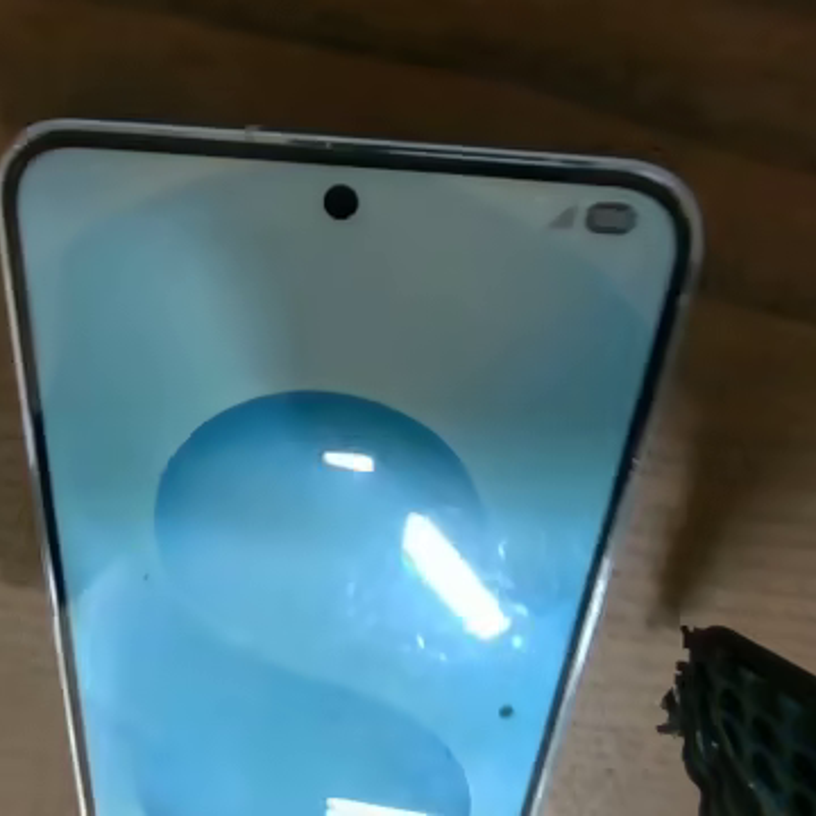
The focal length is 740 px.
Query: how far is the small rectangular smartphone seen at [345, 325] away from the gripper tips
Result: ~4.6 cm
